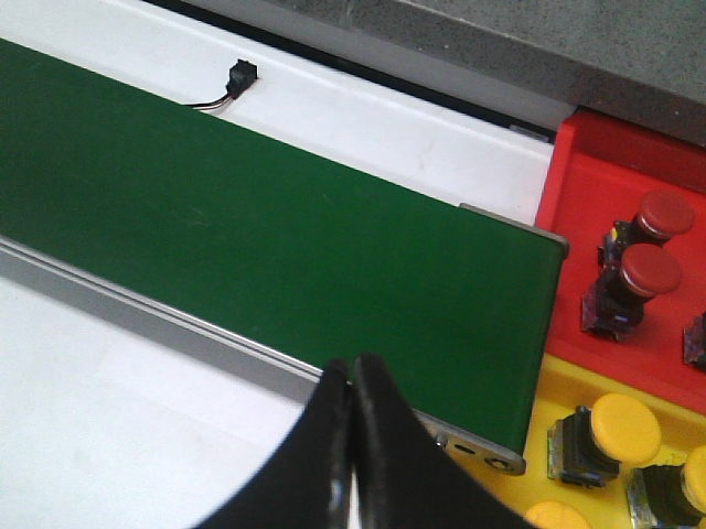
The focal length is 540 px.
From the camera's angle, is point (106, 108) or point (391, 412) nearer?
point (391, 412)

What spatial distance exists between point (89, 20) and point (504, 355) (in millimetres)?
514

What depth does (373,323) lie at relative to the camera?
32.7 centimetres

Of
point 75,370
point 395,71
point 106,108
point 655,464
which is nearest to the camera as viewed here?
point 655,464

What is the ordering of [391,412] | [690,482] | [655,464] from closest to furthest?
1. [391,412]
2. [690,482]
3. [655,464]

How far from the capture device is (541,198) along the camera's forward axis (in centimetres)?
44.0

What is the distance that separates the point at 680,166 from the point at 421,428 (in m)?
0.50

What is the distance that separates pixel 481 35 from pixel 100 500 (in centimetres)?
43.5

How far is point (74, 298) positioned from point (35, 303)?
0.084 ft

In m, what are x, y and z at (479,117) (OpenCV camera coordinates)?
(0.126, -0.130, 0.528)

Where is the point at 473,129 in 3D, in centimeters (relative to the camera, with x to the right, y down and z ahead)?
(11.8, -11.7, 51.8)

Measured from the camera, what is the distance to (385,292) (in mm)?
339

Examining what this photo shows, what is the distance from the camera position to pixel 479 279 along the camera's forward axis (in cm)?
35.1

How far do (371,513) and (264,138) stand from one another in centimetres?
35.8

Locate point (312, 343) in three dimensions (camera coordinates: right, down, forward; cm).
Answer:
(-2.1, 5.3, 31.6)

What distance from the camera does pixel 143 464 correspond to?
33.7cm

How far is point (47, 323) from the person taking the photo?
1.247ft

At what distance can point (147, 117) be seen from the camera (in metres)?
0.40

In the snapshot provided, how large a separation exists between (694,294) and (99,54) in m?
0.57

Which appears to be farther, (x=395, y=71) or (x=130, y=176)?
(x=395, y=71)

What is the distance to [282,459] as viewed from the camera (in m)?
0.08

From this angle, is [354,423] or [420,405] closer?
[354,423]

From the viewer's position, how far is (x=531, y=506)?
341 millimetres
